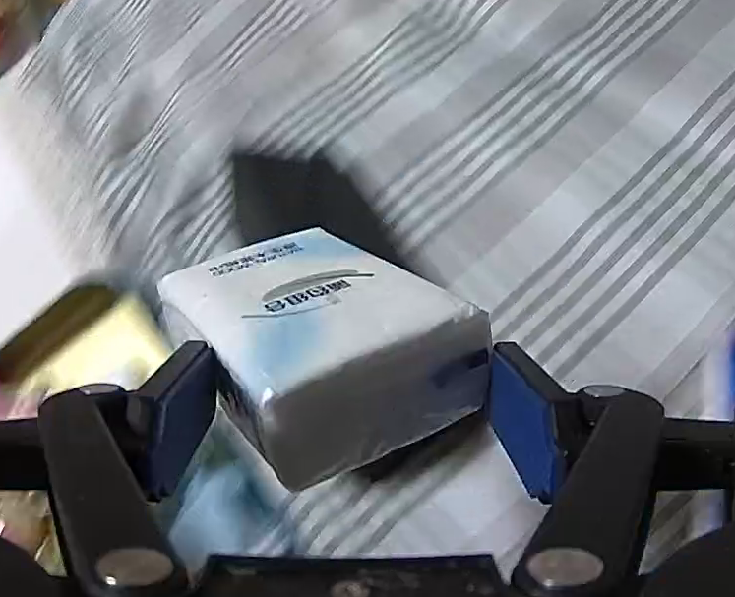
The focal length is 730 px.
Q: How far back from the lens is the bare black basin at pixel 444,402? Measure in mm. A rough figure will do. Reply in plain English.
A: I don't see any bare black basin in this image.
Q: What's the camera's distance to the white tissue pack at pixel 326,335? Measure in mm. A rough figure will do. Reply in plain English.
A: I'd say 128mm.
Q: What depth does the camera see pixel 74,194 at? Measure in mm. A rough figure will do. Reply in plain English.
A: Roughly 588mm from the viewpoint.
